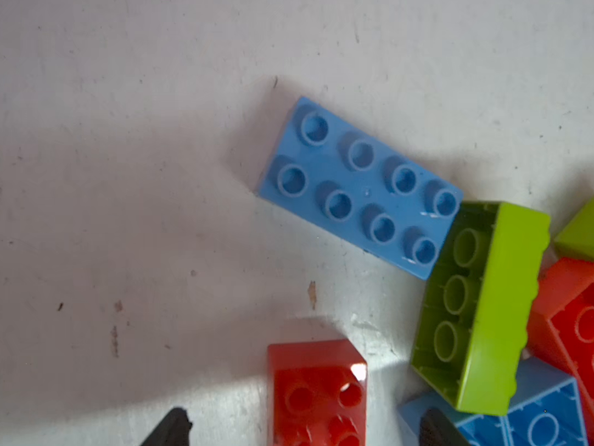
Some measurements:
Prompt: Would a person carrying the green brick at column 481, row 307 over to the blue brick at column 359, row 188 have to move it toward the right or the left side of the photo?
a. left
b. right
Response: a. left

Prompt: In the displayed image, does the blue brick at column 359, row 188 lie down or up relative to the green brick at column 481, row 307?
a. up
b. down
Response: a. up

